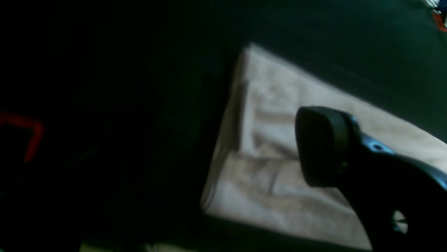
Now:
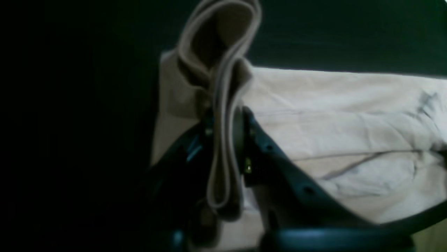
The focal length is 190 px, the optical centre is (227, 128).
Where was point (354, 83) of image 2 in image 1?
[429, 138]
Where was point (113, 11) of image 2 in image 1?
[299, 43]
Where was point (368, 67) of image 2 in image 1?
[436, 130]
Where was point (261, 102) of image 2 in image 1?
[378, 135]
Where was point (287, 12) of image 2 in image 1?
[393, 76]
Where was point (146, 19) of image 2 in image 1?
[317, 55]
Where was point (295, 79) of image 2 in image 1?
[398, 125]
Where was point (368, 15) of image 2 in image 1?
[436, 93]
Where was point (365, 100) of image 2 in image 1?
[435, 153]
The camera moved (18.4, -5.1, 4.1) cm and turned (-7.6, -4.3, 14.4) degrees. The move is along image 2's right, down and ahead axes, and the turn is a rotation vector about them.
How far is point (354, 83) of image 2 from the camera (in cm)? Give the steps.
In image 1: (429, 138)
Lens distortion: too large to triangulate
Depth ≈ 23.1 cm
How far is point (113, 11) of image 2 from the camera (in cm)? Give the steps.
In image 1: (299, 43)
Lens distortion: small
Without the rotation = (299, 43) rotated by (7.6, 4.3, -14.4) degrees = (293, -12)
Disparity in x = 293 - 113 = 180 px
Pixels from centre = 293 - 227 = 66 px
Depth = (focal length * move right - pixels from centre * move ahead) / disparity = (190 * 18.4 - 66 * 4.1) / 180 = (3496 - 270.6) / 180 = 3225.4 / 180 = 17.9 cm
